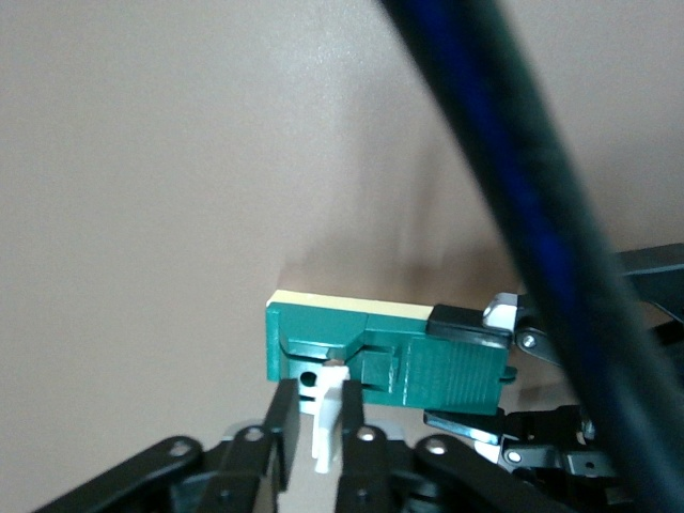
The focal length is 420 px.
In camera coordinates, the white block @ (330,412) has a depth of 160 millimeters.
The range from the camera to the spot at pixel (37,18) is 198 millimeters.
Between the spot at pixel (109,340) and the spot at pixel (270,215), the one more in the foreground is the spot at pixel (270,215).
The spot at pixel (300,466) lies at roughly 263 millimeters from the camera.
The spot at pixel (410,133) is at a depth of 188 millimeters.
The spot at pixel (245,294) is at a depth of 229 millimeters.
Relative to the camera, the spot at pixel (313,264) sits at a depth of 216 millimeters.
